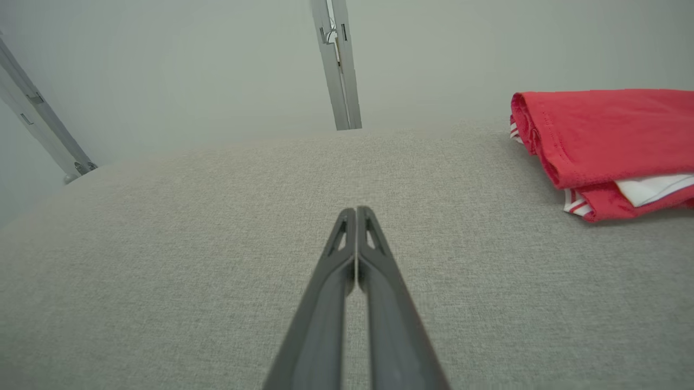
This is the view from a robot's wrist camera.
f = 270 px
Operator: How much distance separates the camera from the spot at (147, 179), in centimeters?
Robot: Approximately 42.0 centimeters.
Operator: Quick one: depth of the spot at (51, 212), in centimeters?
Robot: Somewhere near 40.5 centimeters.
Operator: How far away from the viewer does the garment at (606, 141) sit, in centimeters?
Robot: It's about 23.0 centimeters away.
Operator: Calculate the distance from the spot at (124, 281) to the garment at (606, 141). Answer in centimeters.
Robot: My estimate is 46.4 centimeters.
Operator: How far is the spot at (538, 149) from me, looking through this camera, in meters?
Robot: That's 0.264 meters.
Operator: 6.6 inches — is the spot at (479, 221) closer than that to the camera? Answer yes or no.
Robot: No.
